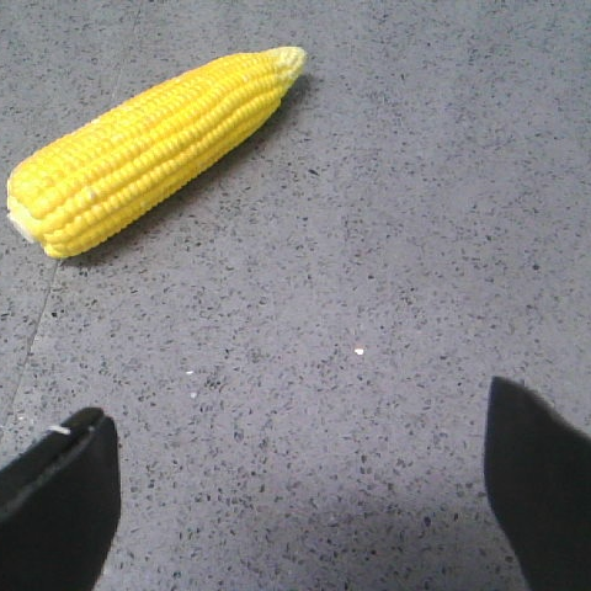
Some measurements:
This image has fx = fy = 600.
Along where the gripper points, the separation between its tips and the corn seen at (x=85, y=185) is 7 inches.
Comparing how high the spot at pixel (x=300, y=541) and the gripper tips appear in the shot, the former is lower.
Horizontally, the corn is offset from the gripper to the left.
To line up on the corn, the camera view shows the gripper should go up.
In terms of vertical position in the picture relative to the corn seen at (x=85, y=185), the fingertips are further down.
